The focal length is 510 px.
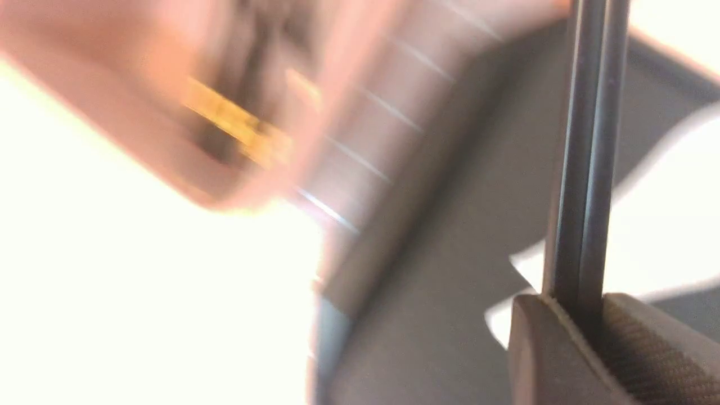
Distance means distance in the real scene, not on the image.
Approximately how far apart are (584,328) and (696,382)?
3.1cm

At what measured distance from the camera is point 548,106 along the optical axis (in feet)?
1.021

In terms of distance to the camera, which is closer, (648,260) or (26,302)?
(648,260)

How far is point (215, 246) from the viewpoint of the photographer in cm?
33.2

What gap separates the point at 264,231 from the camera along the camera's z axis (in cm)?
32.6

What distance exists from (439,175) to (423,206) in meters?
0.022

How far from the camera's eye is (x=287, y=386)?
1.009 ft

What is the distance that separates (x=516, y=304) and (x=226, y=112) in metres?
0.271

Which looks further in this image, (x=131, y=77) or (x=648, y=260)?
(x=131, y=77)

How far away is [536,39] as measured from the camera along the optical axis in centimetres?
31.9

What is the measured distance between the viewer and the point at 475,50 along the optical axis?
0.321m

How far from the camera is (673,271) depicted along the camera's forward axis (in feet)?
0.904

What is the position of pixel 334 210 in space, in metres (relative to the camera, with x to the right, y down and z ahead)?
(-0.016, 0.002, 0.319)

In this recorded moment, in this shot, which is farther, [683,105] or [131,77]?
[131,77]

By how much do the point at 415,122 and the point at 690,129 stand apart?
152 mm

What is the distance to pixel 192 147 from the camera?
344mm

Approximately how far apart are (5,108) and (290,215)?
239mm

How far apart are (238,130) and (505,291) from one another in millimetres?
197

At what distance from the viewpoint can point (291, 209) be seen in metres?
0.324

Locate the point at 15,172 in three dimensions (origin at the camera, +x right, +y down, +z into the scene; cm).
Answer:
(-25.0, -2.5, 37.1)

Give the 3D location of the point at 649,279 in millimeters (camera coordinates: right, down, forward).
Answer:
(157, 39, 277)
